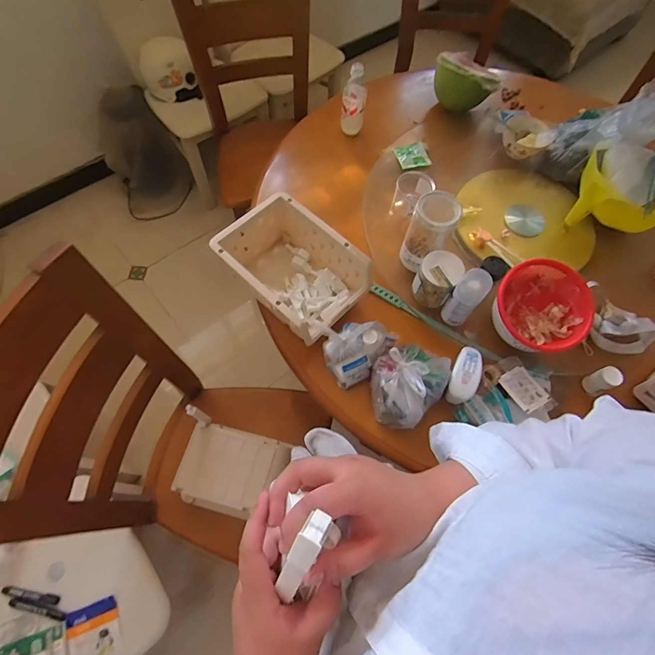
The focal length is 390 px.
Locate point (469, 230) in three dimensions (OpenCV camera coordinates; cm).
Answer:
(32.6, -22.4, 90.2)

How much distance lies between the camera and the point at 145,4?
4.874ft

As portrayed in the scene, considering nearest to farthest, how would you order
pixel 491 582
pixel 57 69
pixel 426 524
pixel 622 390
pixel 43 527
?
pixel 491 582, pixel 426 524, pixel 43 527, pixel 622 390, pixel 57 69

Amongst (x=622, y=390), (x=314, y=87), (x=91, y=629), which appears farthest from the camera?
(x=314, y=87)

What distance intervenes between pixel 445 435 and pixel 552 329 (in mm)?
428

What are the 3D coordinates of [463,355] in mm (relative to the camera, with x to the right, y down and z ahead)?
(255, 53, 736)

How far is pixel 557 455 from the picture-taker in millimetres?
369

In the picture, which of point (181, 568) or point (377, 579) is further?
point (181, 568)

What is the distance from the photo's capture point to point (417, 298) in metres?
0.816

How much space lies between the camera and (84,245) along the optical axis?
5.991 ft

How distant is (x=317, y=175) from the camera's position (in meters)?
1.019

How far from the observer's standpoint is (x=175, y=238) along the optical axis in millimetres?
1866

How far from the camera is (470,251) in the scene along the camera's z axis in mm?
892

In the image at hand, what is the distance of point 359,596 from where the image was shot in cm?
33.0

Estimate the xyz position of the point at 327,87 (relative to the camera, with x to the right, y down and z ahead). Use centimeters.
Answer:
(0.1, -118.1, 193.3)

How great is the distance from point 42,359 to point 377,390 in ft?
1.902

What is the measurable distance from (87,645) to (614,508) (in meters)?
1.102

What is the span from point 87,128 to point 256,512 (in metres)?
2.067

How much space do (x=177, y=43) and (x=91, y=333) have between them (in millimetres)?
1306

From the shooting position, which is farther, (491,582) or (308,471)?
(308,471)

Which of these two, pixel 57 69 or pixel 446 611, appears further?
pixel 57 69

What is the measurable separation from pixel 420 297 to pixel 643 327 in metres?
0.440

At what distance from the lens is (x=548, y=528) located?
0.809 feet
